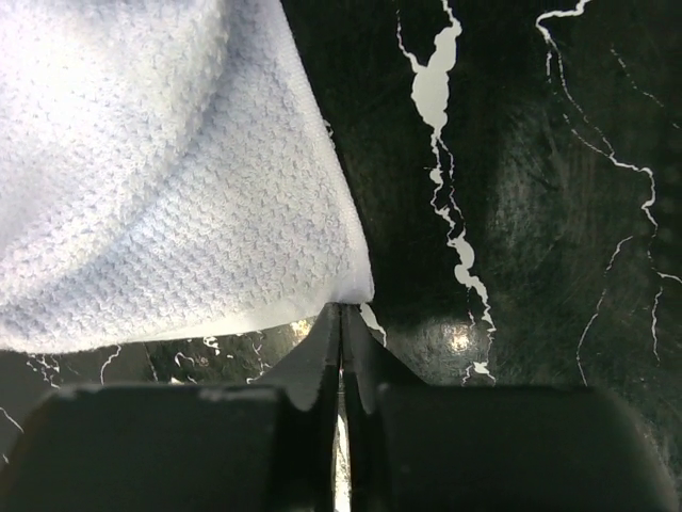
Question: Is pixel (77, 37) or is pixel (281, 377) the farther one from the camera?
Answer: pixel (77, 37)

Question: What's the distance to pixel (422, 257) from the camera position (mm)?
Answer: 140

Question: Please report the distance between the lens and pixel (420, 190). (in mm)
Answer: 133

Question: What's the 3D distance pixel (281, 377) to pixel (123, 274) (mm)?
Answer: 93

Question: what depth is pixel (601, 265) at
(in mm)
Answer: 131

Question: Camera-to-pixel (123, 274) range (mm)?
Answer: 147

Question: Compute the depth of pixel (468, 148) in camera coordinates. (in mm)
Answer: 126

